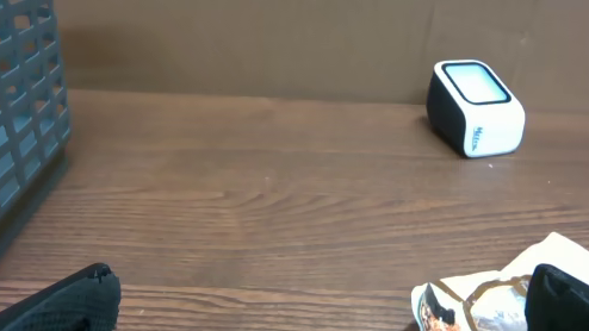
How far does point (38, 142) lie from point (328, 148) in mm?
302

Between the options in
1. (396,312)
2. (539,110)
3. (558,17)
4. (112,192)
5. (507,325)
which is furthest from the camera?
(539,110)

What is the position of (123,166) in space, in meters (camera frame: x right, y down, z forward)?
(-0.192, 0.000, 0.448)

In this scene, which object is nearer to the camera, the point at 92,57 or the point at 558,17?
the point at 558,17

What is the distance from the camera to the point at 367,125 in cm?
54.4

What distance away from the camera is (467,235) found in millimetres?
357

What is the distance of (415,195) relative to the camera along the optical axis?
40.8cm

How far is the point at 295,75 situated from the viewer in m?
0.616

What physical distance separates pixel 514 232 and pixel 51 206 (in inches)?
17.50

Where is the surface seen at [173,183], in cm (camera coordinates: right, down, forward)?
(-12.8, 1.9, 42.0)

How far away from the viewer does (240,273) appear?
0.318 m

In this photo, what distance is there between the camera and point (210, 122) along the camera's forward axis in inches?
21.41

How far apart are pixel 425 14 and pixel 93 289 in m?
0.571

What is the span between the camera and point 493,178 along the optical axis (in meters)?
0.438

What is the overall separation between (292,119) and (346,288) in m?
0.299

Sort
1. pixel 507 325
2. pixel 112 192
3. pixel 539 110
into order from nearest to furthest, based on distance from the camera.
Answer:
1. pixel 507 325
2. pixel 112 192
3. pixel 539 110

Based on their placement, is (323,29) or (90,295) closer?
(90,295)

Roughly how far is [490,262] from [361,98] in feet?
1.180

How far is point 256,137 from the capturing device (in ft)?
1.663

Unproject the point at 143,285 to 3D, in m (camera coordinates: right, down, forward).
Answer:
(-0.115, 0.092, 0.308)

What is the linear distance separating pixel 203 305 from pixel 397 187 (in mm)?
234

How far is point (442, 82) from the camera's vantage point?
0.482m
